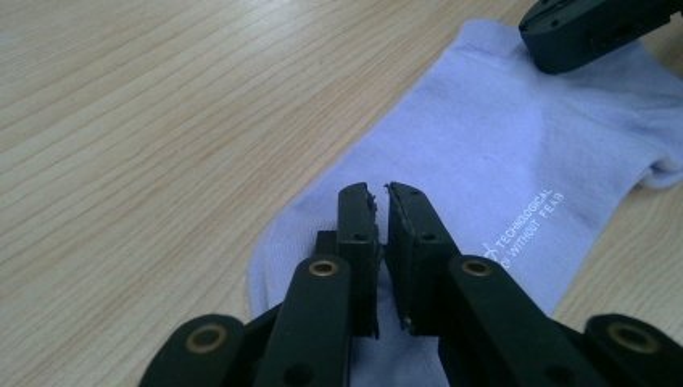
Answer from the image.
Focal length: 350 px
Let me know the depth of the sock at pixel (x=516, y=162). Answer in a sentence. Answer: It's about 4.6 inches away.
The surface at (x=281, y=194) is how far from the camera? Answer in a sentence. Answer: It's about 5.0 inches away.
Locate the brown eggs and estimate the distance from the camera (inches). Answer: I can't spot any brown eggs.
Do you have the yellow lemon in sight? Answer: No
